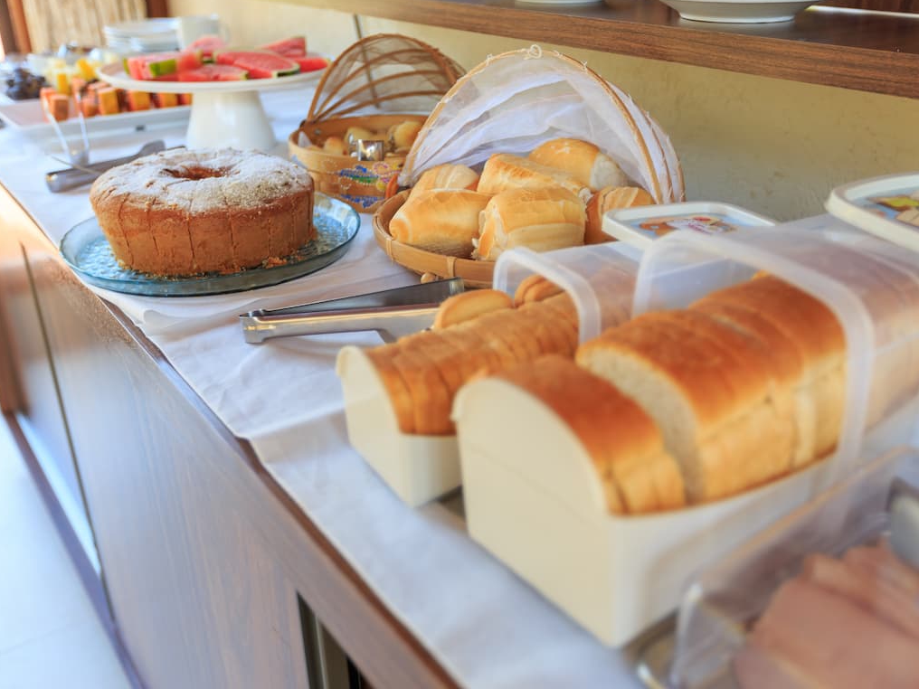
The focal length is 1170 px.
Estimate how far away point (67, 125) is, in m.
1.717
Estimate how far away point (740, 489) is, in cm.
71.5
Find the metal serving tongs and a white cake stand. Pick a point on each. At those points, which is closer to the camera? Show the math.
Metal serving tongs: pixel (355, 314), depth ≈ 98.7 cm
White cake stand: pixel (220, 107), depth ≈ 162.0 cm
Compare the depths: 98.7 < 162.0
Closer: metal serving tongs
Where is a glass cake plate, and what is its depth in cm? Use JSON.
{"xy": [135, 281], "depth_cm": 110.0}
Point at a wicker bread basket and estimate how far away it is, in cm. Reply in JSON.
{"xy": [520, 127], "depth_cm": 125.3}
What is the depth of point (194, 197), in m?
1.122
